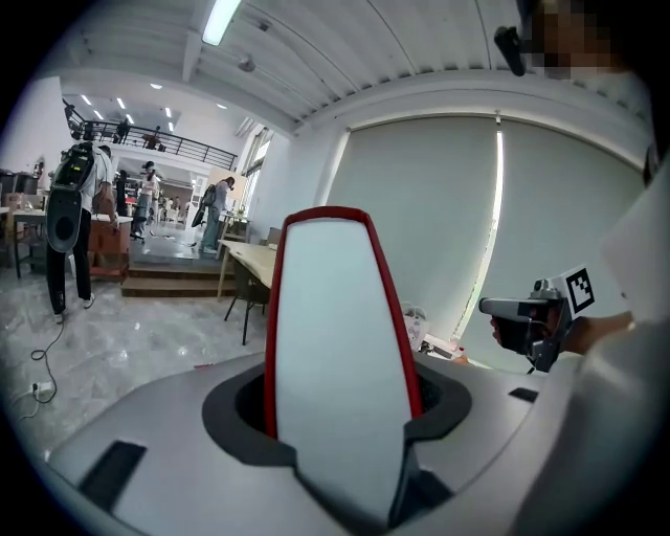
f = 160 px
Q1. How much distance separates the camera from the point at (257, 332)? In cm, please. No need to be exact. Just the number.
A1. 139

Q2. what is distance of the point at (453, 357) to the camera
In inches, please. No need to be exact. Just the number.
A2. 33

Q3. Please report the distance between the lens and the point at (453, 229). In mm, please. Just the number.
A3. 1064

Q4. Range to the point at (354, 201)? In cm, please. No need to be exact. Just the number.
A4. 165

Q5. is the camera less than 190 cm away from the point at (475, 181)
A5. yes

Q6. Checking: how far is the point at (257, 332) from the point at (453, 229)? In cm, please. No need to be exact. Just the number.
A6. 196

